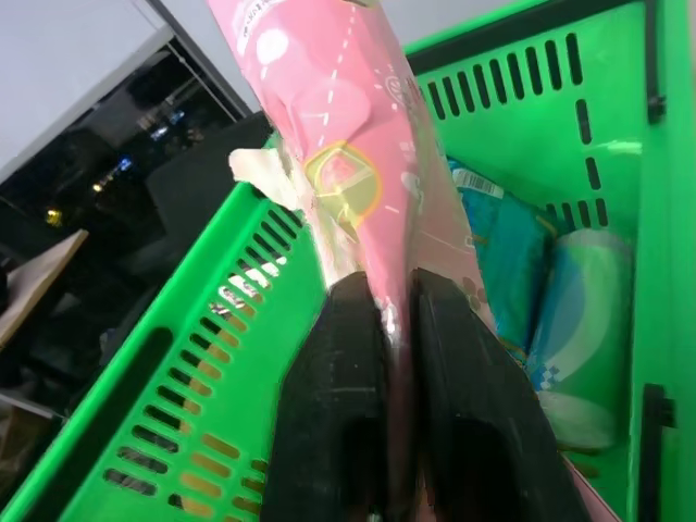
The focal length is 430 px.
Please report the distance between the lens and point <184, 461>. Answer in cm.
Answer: Roughly 28.2 cm from the viewpoint.
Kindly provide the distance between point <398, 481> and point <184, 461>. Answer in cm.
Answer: The distance is about 25.9 cm.
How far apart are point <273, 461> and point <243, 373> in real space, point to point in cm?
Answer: Around 27.3 cm, point to point.
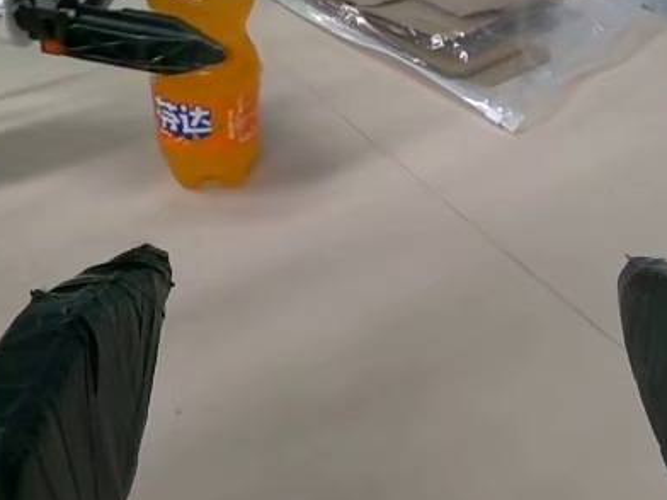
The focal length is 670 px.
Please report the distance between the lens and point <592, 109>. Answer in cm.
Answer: Roughly 47.8 cm from the viewpoint.
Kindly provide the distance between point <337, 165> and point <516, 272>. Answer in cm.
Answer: The distance is about 12.7 cm.
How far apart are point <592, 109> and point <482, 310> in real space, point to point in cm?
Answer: Around 23.1 cm, point to point.
